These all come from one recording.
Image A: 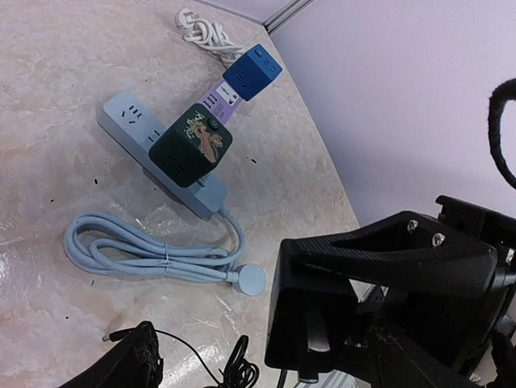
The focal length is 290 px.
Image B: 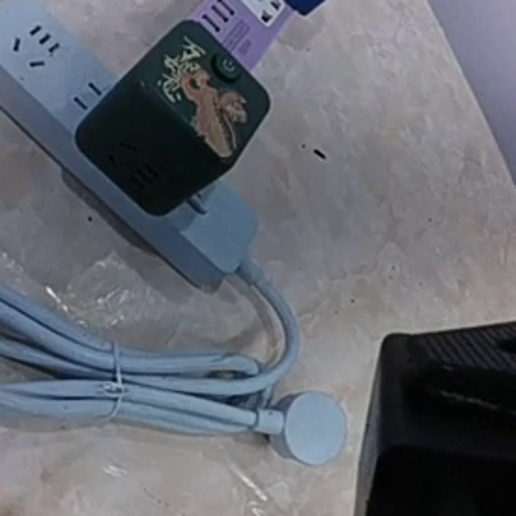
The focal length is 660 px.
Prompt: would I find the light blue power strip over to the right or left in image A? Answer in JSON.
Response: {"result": "left"}

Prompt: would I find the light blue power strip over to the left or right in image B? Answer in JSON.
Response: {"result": "left"}

